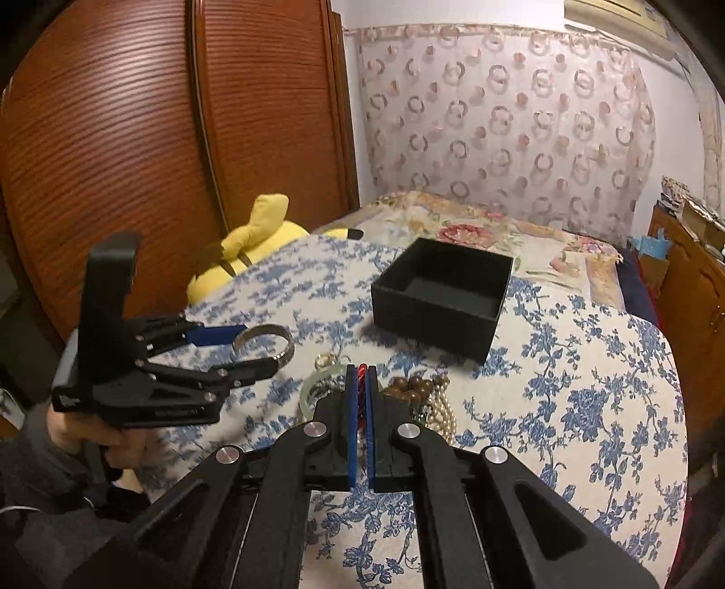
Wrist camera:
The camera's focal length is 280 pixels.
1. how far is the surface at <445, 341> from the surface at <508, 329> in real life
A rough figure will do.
87 mm.
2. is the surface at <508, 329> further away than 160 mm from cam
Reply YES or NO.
YES.
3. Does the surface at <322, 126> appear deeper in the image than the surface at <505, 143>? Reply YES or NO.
NO.
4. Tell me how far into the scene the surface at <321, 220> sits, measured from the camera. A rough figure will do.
1325 mm.
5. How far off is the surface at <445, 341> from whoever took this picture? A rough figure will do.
266 mm.
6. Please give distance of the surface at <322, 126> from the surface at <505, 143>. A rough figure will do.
1328 mm.
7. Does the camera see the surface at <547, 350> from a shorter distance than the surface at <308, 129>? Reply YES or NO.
YES.
